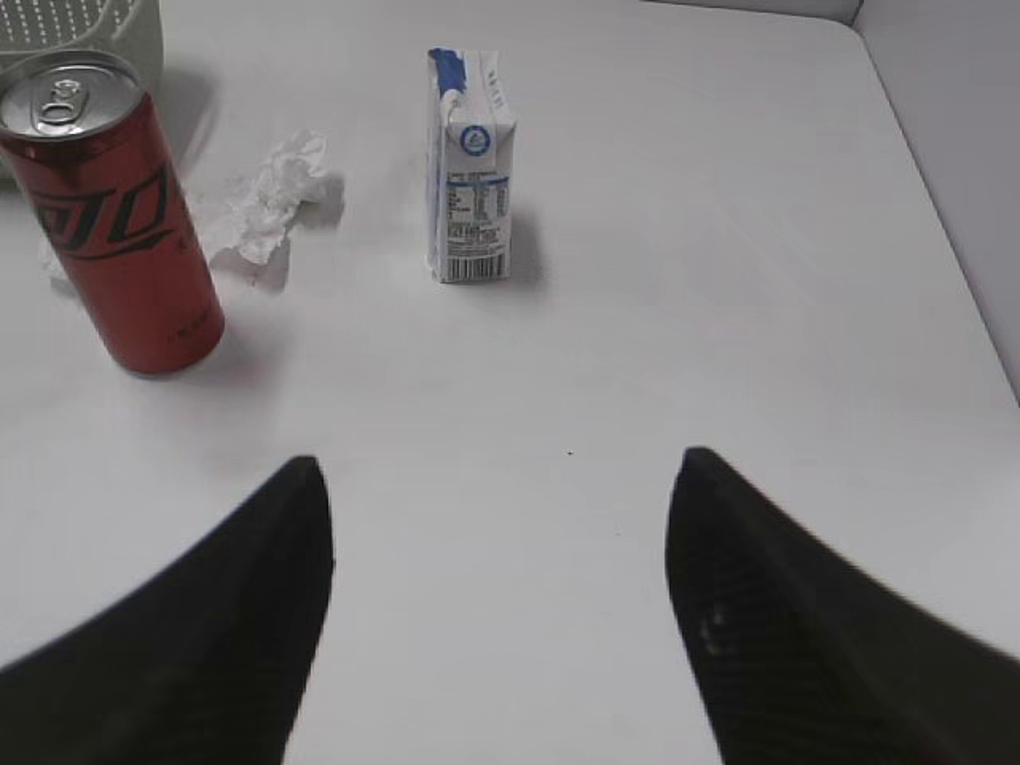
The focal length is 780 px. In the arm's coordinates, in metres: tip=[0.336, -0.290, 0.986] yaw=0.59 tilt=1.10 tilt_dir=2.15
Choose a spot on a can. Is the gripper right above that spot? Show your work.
Can: pixel (83, 144)
Spot straight below the gripper: below the image
Gap right in the image ≈ -0.141 m
Gap up in the image ≈ 0.176 m
Image right, in the arm's axes = (cos(yaw), sin(yaw)) = (cos(0.59), sin(0.59)) = (0.831, 0.556)
Image up, in the arm's axes = (-sin(yaw), cos(yaw)) = (-0.556, 0.831)
Move = gap right * image right + gap up * image up = -0.141 * (0.831, 0.556) + 0.176 * (-0.556, 0.831) = (-0.215, 0.068) m
New position = tip + move = (0.336, -0.290) + (-0.215, 0.068) = (0.121, -0.222) m
Length of the move = sqrt((-0.215)^2 + 0.068^2) = 0.225 m
Lined up (within 0.02 m)? 0.225 >= 0.02, so no
